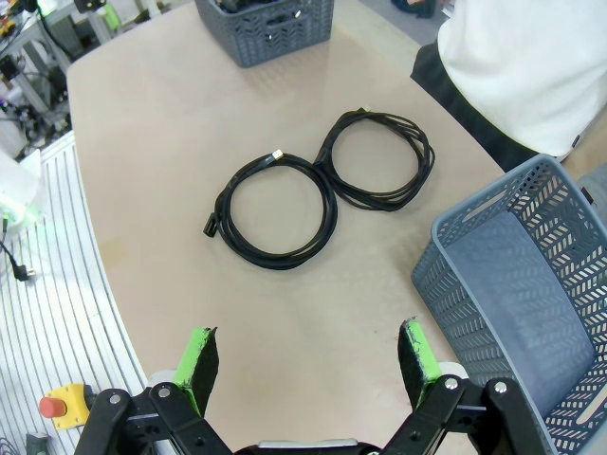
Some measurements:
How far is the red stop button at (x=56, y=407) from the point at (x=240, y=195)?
47 centimetres.
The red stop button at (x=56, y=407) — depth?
41 centimetres.
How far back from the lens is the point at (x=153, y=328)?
40 centimetres.
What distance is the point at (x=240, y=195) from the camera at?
47 centimetres.
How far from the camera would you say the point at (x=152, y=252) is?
44 centimetres.
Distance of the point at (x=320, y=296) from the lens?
41 centimetres.
